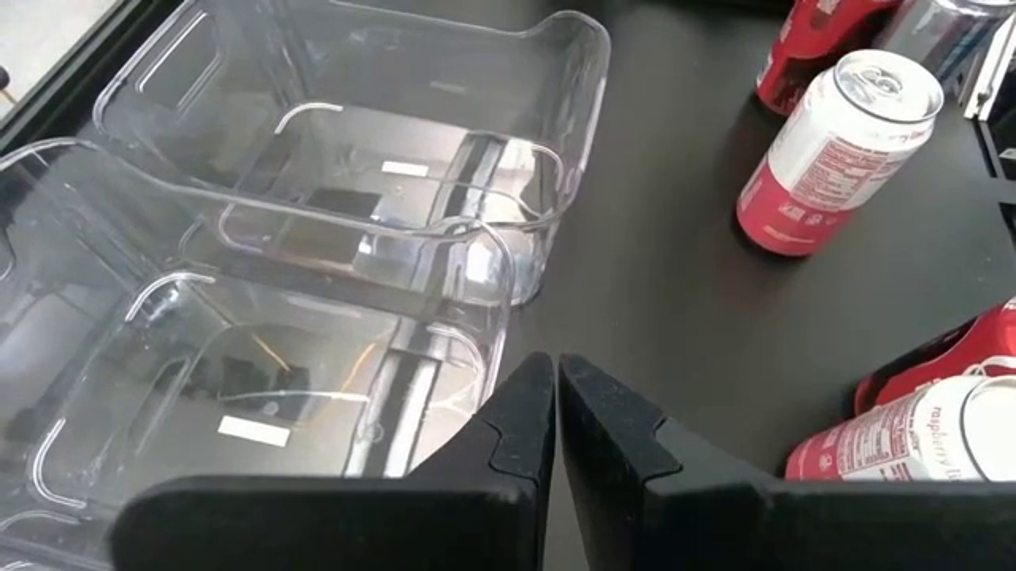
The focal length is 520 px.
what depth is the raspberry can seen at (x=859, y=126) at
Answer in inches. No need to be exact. approximately 10 in
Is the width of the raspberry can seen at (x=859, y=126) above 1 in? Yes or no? yes
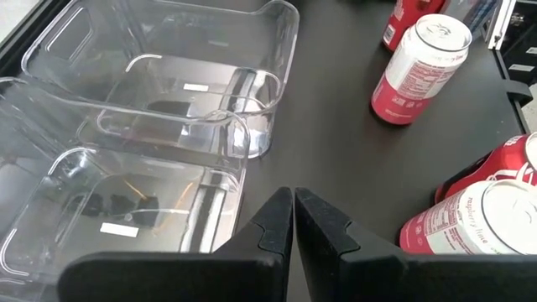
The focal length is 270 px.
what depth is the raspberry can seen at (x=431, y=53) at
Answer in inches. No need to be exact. approximately 10 in
